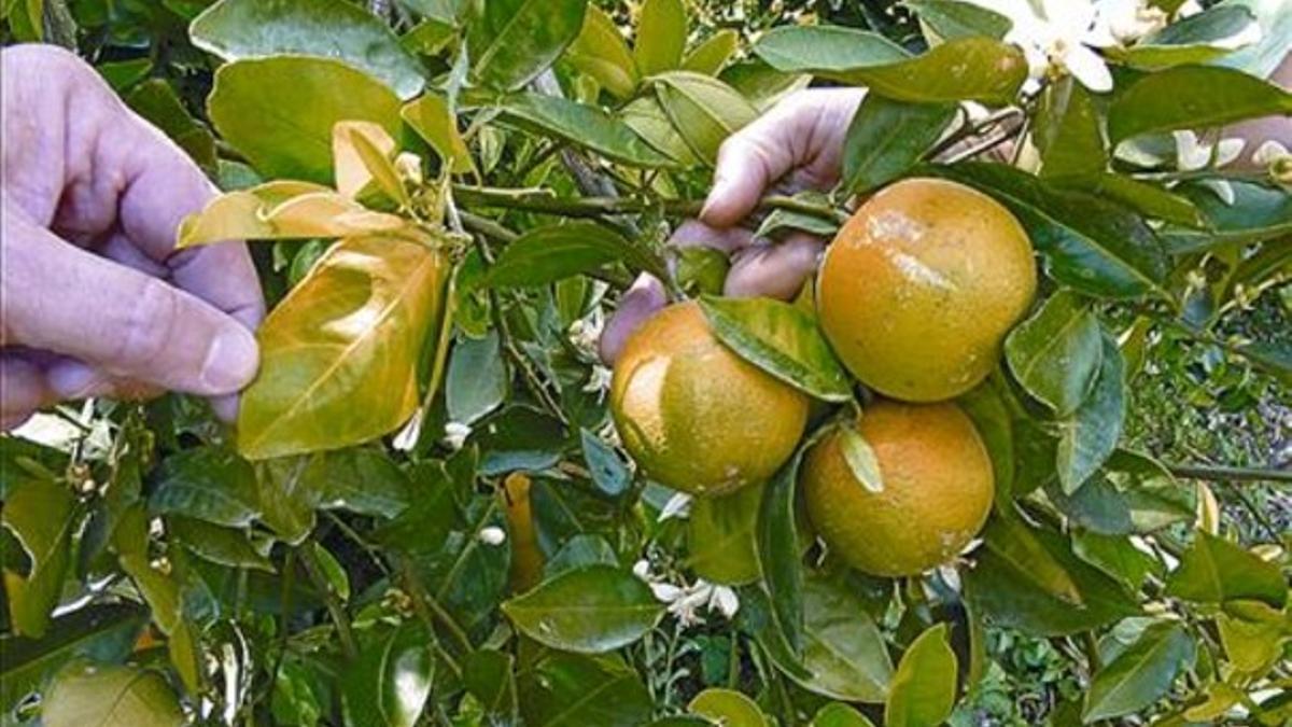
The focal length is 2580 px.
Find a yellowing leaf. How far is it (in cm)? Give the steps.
Pixel: (282, 214)
Edge pixels: (181, 223), (401, 218)
Size in pixels = sqrt((401 - 181)**2 + (223 - 218)**2) = 220 px
Physical size ~ 6.8 cm
Distance = focal length * physical size / size in pixels = 2580 * 6.8 / 220 = 79.7 cm
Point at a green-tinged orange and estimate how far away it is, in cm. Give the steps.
Pixel: (925, 288)
Edge pixels: (864, 383), (987, 197)
Size in pixels = sqrt((987 - 864)**2 + (383 - 197)**2) = 223 px
Physical size ~ 7.4 cm
Distance = focal length * physical size / size in pixels = 2580 * 7.4 / 223 = 85.6 cm
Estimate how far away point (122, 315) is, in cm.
81.9
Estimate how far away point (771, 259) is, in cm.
92.5
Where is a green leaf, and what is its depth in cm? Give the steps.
Pixel: (896, 65)
Edge pixels: (754, 46), (1025, 78)
Size in pixels = sqrt((1025 - 754)**2 + (78 - 46)**2) = 273 px
Physical size ~ 8.9 cm
Distance = focal length * physical size / size in pixels = 2580 * 8.9 / 273 = 84.1 cm
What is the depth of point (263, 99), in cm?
84.3
